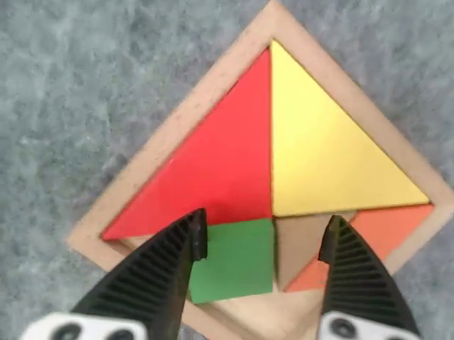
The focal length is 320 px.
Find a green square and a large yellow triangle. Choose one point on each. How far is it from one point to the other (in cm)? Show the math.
Green square: at (237, 258), depth ≈ 13.6 cm
Large yellow triangle: at (319, 155), depth ≈ 13.5 cm
Offset in the image plane ≈ 5.5 cm
Depth offset = 13.6 - 13.5 = 0.1 cm
Total distance = √(offset in the image plane² + depth offset²) = √(5.5² + 0.1²) = 5.5 cm
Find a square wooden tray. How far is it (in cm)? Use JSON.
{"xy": [206, 92], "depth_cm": 12.6}
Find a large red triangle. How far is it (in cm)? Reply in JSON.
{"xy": [220, 162], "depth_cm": 13.2}
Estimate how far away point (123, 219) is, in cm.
13.3
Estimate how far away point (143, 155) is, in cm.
12.9
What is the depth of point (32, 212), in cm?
13.6
